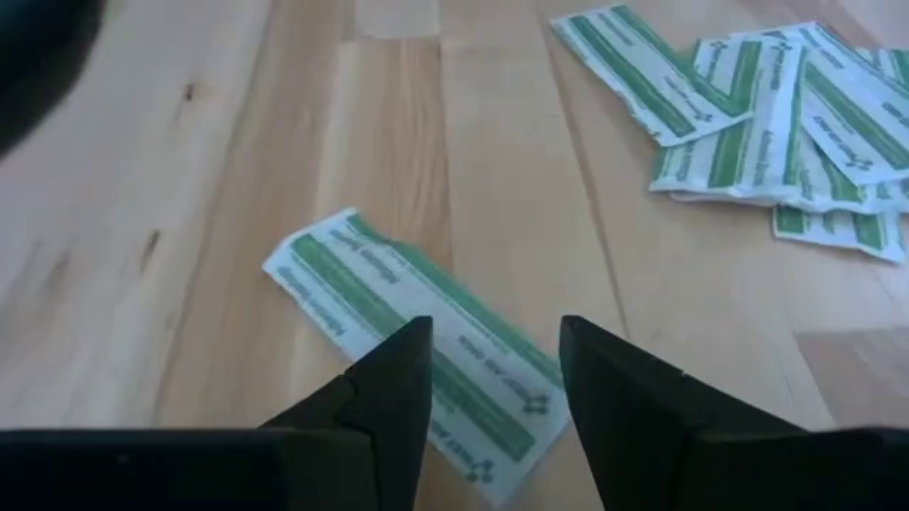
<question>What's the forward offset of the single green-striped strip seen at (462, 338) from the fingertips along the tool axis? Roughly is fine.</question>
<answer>Roughly 1 cm.</answer>
